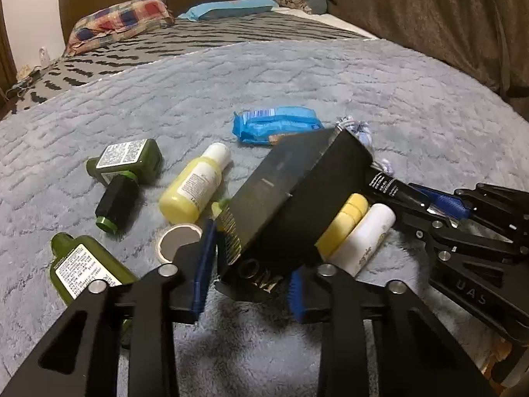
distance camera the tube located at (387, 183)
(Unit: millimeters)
158 millimeters

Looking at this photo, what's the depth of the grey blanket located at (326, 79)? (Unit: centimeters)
36.2 centimeters

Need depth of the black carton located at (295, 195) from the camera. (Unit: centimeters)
8.3 centimeters

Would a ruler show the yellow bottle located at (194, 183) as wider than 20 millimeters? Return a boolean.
True

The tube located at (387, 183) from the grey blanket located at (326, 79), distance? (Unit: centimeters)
25.8 centimeters

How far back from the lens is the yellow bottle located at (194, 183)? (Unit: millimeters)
168 millimeters

